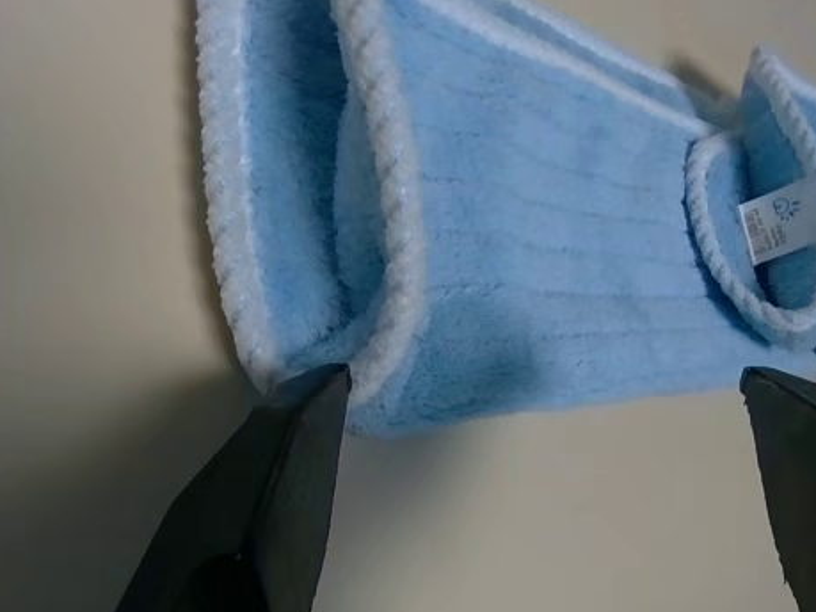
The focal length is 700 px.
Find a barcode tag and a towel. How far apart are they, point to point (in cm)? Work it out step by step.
Barcode tag: at (783, 221), depth ≈ 23.6 cm
Towel: at (473, 205), depth ≈ 15.8 cm
Difference in the image plane ≈ 10.5 cm
Depth difference = 23.6 − 15.8 = 7.8 cm
Straight-line distance = √(difference in the image plane² + depth difference²) = √(10.5² + 7.8²) = 13.1 cm
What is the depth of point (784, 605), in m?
0.301
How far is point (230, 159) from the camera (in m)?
0.126
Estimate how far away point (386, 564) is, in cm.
15.1
